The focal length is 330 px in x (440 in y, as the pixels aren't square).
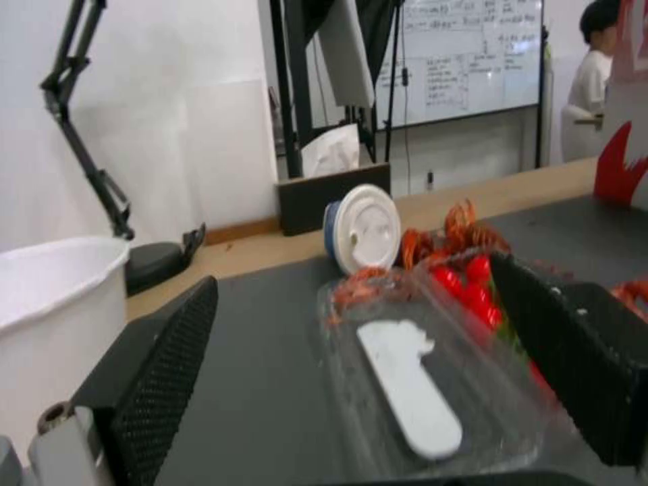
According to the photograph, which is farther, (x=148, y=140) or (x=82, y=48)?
(x=148, y=140)

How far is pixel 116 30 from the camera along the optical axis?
62.3 cm

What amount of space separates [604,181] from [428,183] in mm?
2532

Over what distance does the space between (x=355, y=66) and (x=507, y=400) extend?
1.198 metres

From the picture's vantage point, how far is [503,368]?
9.04 inches

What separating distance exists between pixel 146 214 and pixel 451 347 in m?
0.663

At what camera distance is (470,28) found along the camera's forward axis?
260.1 cm

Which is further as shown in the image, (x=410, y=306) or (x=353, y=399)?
(x=410, y=306)

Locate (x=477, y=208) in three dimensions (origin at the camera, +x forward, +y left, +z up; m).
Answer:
(0.619, -0.289, 0.056)

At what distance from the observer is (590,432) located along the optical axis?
0.077m

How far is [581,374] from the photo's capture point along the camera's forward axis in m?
0.079

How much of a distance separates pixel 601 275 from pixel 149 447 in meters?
0.436

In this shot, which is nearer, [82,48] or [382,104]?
[82,48]

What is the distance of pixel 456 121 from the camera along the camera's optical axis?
2.926 meters

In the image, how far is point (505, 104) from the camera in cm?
280.9

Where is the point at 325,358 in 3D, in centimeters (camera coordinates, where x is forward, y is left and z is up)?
(29.8, -0.1, -7.5)

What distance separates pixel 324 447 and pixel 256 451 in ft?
0.155

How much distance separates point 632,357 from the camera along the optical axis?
0.224 ft

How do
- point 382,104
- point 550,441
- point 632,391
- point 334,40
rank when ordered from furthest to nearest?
point 382,104 → point 334,40 → point 550,441 → point 632,391

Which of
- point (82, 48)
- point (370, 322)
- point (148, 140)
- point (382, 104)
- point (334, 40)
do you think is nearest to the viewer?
point (370, 322)

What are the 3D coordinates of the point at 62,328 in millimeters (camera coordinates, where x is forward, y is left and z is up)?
(237, 192, -44)

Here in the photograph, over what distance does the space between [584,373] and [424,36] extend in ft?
9.353

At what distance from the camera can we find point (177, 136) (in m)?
0.682
